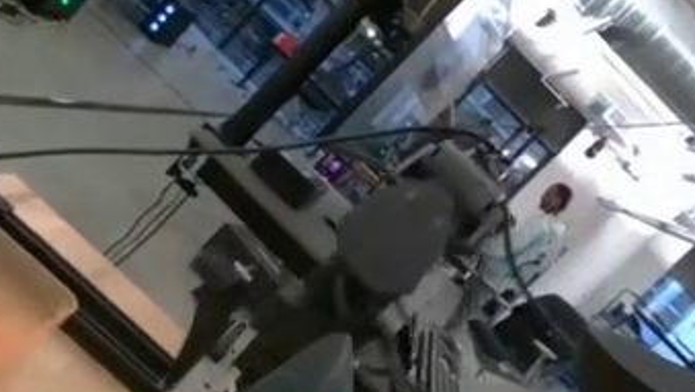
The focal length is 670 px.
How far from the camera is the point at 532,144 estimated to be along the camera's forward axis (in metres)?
4.637

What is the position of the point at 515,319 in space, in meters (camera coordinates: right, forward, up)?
(1.203, 4.610, -0.876)

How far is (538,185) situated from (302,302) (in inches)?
175.10

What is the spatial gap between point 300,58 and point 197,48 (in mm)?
4242

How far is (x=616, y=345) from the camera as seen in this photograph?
0.092 meters

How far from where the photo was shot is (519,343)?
4591 mm

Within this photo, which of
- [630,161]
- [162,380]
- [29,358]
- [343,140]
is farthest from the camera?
[630,161]

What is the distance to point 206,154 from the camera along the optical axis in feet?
3.588

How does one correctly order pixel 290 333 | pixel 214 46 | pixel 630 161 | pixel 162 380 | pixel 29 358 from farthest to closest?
pixel 214 46, pixel 630 161, pixel 162 380, pixel 29 358, pixel 290 333

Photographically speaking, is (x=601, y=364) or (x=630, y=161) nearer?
(x=601, y=364)

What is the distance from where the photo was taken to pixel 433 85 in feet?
3.874

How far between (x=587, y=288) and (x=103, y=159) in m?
3.272

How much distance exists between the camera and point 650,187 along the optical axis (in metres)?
4.510

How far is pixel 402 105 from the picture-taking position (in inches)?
44.28

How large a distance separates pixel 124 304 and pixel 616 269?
173.16 inches

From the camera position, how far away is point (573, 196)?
181.87 inches

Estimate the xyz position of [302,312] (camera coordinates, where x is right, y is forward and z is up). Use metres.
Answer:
(-0.028, 0.426, -0.075)

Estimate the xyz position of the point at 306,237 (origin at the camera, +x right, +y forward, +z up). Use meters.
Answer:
(-0.062, 1.051, -0.065)

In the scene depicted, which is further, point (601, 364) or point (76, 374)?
point (76, 374)

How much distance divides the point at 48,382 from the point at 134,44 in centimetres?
494.8

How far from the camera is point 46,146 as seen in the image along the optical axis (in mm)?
3113

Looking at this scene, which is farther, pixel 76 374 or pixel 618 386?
pixel 76 374

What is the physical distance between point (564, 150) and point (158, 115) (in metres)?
2.833
